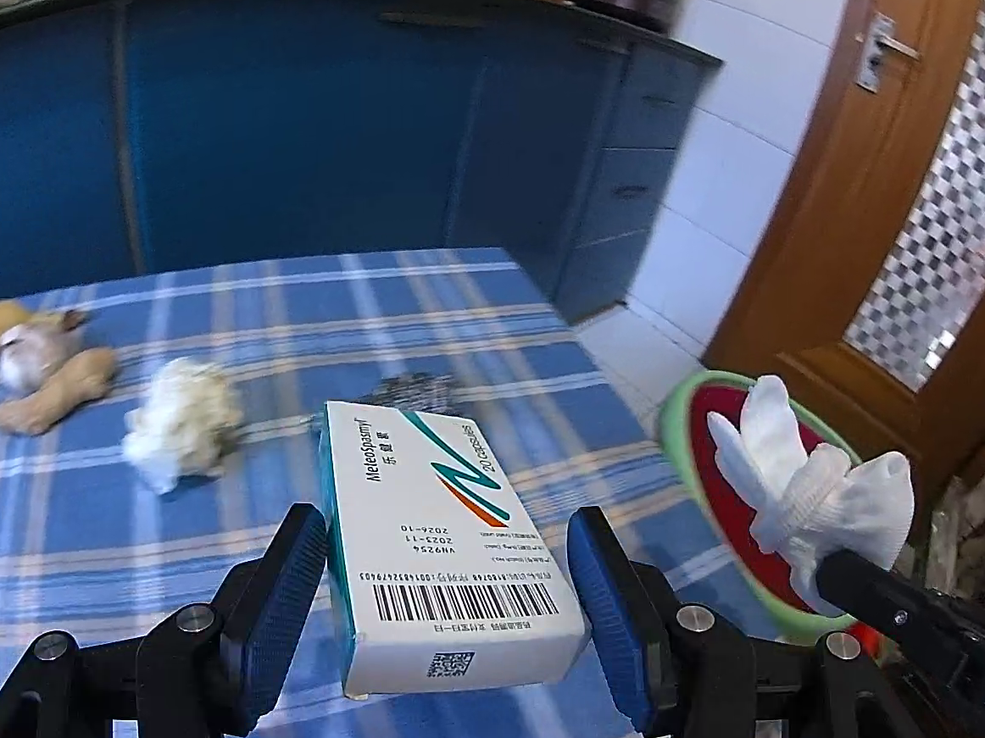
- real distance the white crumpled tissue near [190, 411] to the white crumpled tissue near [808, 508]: 259 mm
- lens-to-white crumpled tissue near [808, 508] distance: 137 mm
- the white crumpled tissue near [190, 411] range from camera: 228 mm
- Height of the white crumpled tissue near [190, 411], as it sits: 45 mm
